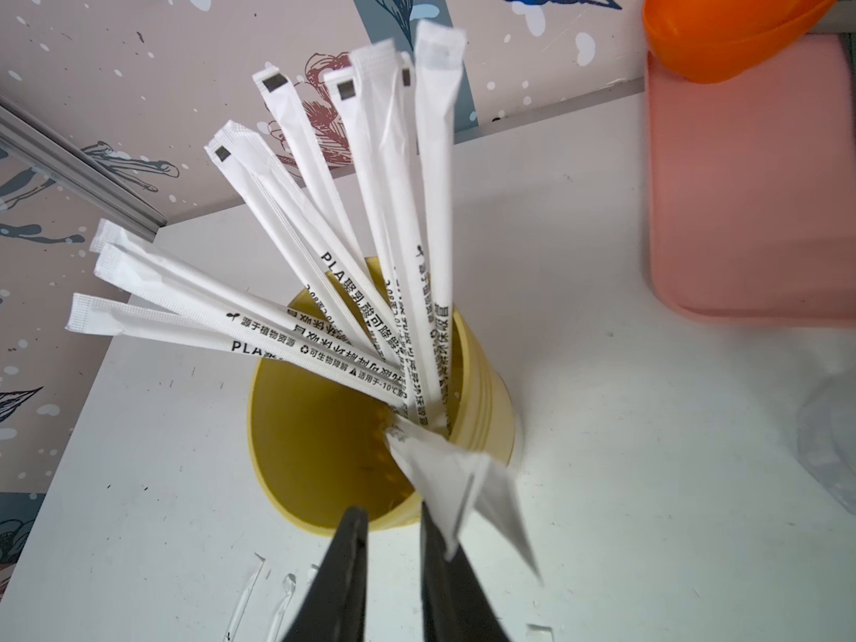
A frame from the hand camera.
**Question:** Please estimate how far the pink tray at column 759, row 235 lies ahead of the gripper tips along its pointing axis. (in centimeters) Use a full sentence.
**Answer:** The axial distance from the jaws to the pink tray is 17.9 centimeters.

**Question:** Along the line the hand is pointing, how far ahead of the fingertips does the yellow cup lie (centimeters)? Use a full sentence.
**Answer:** Along the tool axis, the yellow cup sits beyond the tool tip by 8.2 centimeters.

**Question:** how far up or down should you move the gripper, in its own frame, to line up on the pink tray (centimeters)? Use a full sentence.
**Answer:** Seen from the wrist camera, the pink tray sits off the gripper axis vertically, at 2.6 centimeters up.

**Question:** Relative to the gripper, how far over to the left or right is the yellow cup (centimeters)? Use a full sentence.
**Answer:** The horizontal offset in the image from the tool tip to the yellow cup is 3.8 centimeters left.

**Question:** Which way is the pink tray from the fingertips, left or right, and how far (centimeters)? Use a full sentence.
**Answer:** To line the gripper up with the pink tray, it needs to move 24.8 centimeters right.

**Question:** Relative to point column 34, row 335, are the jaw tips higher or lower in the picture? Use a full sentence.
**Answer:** The jaw tips are lower in the picture.

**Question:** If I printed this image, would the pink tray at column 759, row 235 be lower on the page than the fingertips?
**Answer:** No.

